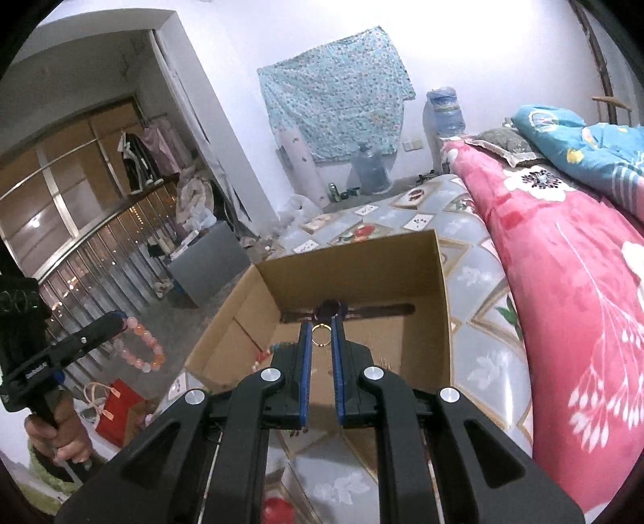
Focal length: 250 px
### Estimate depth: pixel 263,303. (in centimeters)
42.6 cm

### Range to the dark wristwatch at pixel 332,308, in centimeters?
39.7 cm

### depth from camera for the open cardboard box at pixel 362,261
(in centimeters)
34.9 cm

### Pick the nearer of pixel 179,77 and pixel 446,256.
pixel 446,256

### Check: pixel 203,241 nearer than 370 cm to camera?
yes

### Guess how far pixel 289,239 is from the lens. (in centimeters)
73.4 cm

